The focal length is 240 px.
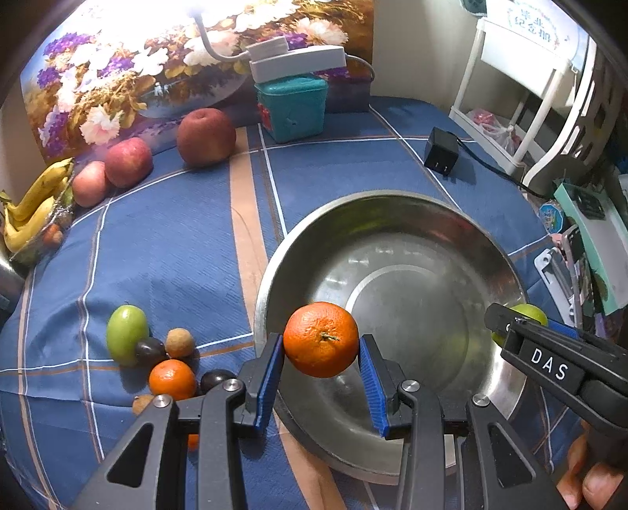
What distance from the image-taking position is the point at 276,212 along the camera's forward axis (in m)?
0.223

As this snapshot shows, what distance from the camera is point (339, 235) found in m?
0.204

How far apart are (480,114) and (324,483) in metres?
0.685

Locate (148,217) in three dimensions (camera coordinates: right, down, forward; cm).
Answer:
(-19.7, -6.8, 22.3)

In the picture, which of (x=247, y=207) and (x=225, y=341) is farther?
(x=247, y=207)

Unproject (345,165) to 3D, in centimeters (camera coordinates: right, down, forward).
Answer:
(3.3, -13.1, 26.3)

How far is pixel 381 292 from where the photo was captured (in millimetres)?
198

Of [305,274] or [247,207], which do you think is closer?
[305,274]

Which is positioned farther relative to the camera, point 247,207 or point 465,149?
point 465,149

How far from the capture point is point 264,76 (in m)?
0.207

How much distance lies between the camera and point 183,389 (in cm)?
13.4

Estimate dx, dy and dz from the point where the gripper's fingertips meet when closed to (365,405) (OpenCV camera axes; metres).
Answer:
(0.035, 0.060, 0.026)

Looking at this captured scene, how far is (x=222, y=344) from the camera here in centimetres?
17.1

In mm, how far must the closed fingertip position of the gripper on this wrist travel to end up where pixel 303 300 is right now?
59

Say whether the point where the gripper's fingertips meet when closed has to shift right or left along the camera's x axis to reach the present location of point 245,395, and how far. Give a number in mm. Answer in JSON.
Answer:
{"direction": "left", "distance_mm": 25}

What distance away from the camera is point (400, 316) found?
189 mm

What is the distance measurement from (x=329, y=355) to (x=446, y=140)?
1.018ft

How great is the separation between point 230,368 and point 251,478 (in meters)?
0.090

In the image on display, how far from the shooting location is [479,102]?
1.277 feet

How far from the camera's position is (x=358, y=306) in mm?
192

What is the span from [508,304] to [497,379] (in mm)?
72

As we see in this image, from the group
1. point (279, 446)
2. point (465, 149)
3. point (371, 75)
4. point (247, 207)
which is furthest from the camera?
point (465, 149)

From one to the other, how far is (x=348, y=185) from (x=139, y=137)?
334mm

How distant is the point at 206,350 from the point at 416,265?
19.6 centimetres

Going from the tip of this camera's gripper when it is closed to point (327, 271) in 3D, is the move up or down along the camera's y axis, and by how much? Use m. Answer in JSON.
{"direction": "up", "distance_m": 0.039}

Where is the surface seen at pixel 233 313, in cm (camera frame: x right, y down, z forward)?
(-6.7, 3.0, 18.1)

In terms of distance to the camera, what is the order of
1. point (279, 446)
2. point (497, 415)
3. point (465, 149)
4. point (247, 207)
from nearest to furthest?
1. point (497, 415)
2. point (279, 446)
3. point (247, 207)
4. point (465, 149)
